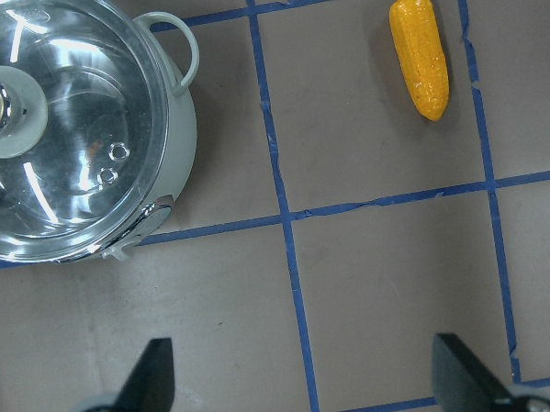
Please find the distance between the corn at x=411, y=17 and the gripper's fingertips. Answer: 39.1 cm
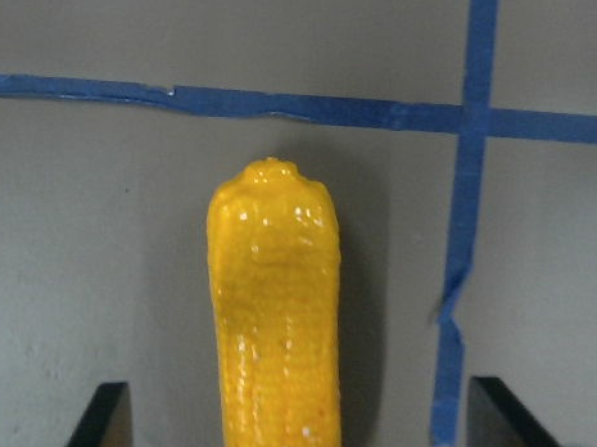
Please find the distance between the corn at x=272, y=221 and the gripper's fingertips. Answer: 5.0 cm
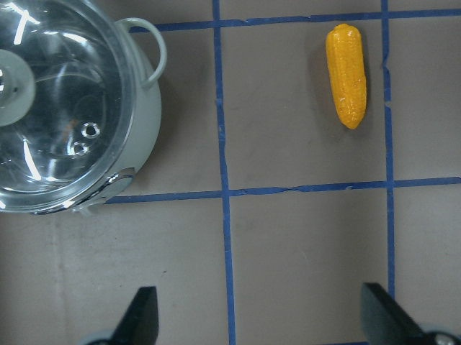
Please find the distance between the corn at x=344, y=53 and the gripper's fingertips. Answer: 36.6 cm
